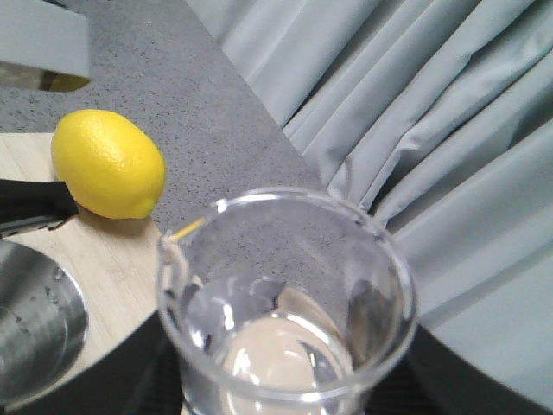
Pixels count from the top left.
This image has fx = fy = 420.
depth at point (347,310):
10.3 centimeters.
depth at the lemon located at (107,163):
27.2 centimeters.
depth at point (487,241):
53.0 centimeters.
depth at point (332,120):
59.7 centimeters.
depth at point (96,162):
27.1 centimeters.
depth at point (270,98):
67.1 centimeters.
